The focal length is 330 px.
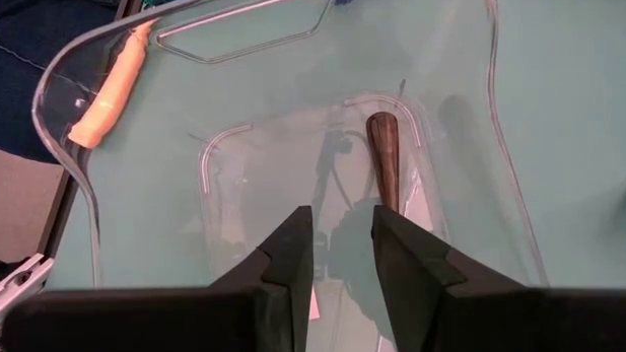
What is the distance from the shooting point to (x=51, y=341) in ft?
0.120

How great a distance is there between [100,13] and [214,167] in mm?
167

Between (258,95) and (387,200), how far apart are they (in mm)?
112

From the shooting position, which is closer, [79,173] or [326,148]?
[326,148]

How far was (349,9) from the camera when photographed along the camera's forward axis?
22.4 centimetres

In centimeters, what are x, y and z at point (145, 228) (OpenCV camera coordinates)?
(-11.7, 3.7, 22.8)

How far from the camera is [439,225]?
0.195 m

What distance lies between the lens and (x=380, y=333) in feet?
0.630

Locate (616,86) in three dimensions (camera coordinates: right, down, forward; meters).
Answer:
(0.174, -0.051, 0.189)

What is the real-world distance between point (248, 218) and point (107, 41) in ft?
0.575

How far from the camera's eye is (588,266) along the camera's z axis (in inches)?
7.05

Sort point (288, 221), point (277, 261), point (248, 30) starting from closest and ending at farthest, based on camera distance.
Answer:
point (277, 261) → point (288, 221) → point (248, 30)

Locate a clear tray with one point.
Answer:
[58,83]

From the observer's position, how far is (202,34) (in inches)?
9.52

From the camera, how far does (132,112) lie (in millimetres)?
244

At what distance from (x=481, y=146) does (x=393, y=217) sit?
0.427 ft

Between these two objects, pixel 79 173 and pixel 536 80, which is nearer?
pixel 536 80

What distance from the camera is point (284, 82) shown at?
0.225 m
